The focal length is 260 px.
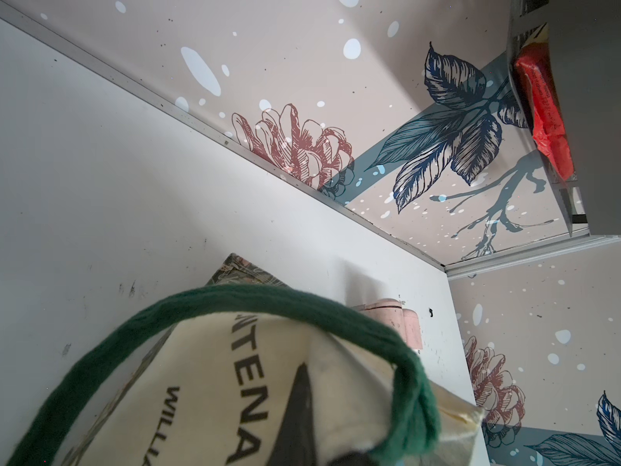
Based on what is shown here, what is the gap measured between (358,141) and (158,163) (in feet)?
1.02

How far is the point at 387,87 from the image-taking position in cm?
37.1

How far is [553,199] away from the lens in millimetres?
603

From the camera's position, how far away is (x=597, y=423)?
0.61m

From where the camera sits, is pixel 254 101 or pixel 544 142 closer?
pixel 544 142

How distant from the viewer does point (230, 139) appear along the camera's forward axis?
1.419ft

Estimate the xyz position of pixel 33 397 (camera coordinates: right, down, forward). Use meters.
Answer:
(-0.204, 0.113, 0.196)

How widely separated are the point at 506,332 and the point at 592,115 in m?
0.77

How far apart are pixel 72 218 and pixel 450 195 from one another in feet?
2.14

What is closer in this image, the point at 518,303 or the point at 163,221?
the point at 163,221

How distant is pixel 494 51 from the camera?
1.092 feet

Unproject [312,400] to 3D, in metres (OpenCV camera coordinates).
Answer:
(0.001, 0.048, 0.080)

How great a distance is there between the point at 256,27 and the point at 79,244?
0.934 feet

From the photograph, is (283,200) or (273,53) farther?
(283,200)

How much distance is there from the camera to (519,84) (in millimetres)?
204

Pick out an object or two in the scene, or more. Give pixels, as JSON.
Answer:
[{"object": "green handle", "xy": [264, 298]}]

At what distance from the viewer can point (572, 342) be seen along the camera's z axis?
67.4cm

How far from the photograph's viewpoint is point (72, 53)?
0.29 metres
